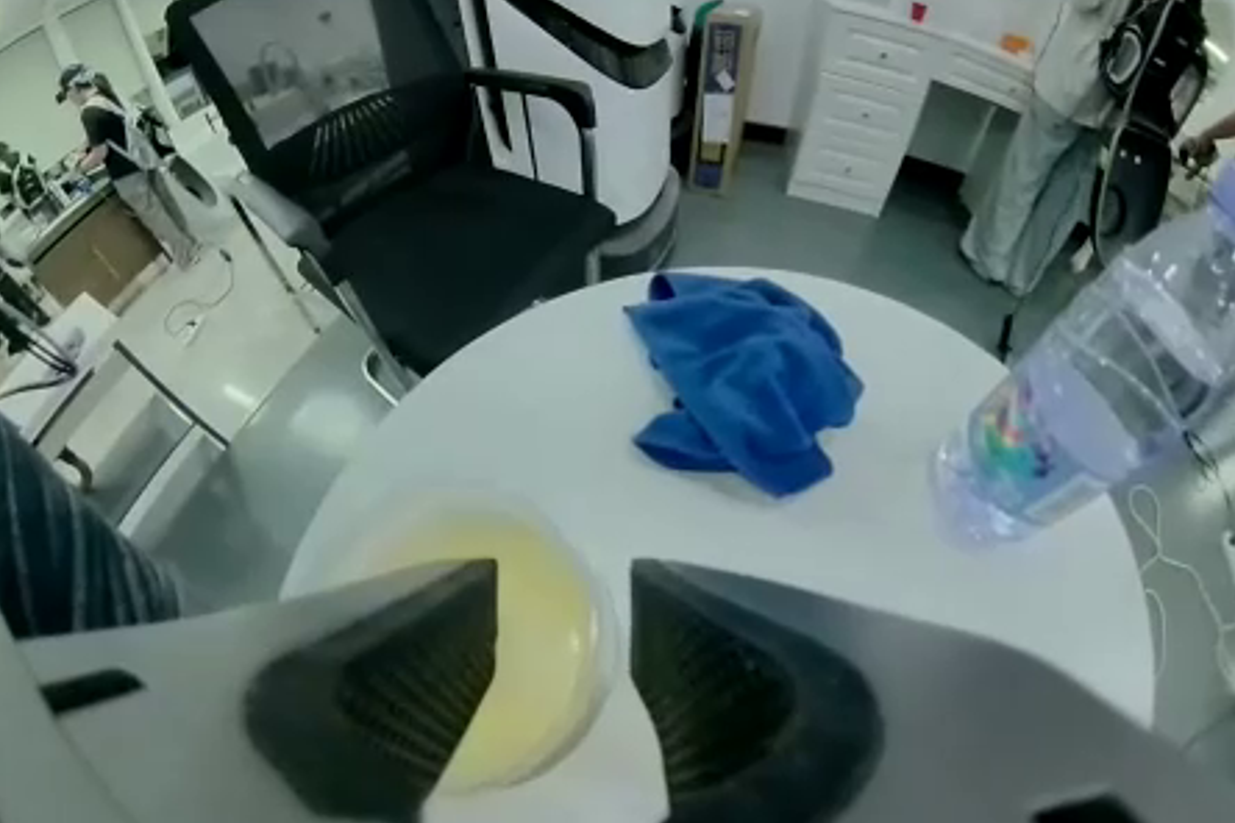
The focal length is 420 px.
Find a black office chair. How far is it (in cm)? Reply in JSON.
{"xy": [465, 151], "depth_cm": 91.8}
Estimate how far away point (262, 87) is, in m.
0.560
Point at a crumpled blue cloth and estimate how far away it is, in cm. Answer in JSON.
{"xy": [746, 379], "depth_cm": 18.8}
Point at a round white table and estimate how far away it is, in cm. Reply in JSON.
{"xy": [546, 401], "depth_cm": 23.6}
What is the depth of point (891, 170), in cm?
126.2
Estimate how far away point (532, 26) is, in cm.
71.0
